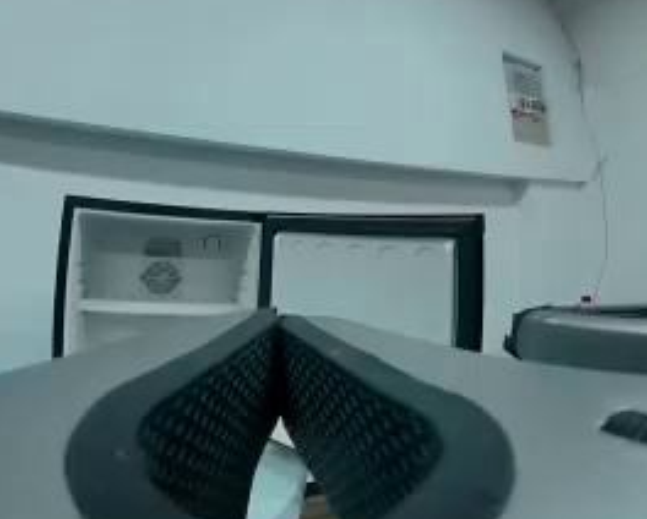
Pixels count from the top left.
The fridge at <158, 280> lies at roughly 91 centimeters from the camera.
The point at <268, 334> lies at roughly 11 centimeters from the camera.
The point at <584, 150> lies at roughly 227 centimeters from the camera.
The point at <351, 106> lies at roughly 141 centimeters from the camera.
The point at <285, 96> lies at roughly 128 centimeters from the camera.
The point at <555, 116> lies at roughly 210 centimeters from the camera.
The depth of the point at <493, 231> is 199 centimeters.
